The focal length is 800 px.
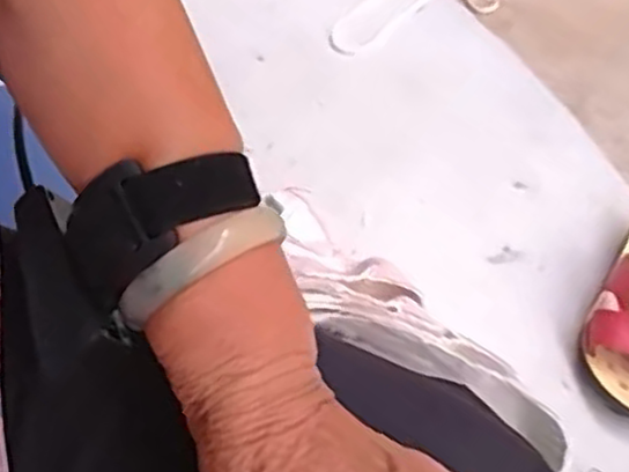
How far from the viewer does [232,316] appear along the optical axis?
0.26 metres

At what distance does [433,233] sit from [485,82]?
0.741 feet

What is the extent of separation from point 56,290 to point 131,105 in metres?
0.09

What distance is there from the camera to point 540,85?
1.04 metres

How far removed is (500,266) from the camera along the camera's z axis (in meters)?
0.90

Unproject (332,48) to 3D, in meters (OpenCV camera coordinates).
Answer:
(0.020, -0.245, 1.048)

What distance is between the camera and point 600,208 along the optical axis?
93.2 centimetres

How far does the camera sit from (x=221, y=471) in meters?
0.26

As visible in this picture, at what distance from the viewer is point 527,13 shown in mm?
1139

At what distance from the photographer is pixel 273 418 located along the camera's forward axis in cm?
26.0

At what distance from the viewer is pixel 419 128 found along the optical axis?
3.260 ft

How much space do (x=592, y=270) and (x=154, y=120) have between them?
700 mm

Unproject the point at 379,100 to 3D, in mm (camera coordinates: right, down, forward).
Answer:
(77, -170, 1019)

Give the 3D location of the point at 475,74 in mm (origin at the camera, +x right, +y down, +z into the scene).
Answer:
(195, -203, 1041)

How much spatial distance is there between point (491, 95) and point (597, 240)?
22.0cm

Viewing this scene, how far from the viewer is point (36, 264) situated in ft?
1.01
